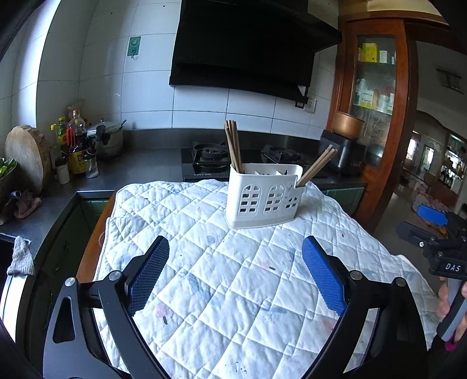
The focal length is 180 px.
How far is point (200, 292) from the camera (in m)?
0.261
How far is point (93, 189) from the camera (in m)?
0.517
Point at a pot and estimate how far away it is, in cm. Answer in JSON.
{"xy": [107, 133], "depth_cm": 67.9}
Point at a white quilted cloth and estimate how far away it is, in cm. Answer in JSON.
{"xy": [235, 304], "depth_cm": 24.9}
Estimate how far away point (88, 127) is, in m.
0.705
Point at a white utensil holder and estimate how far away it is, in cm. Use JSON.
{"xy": [263, 196], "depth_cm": 40.1}
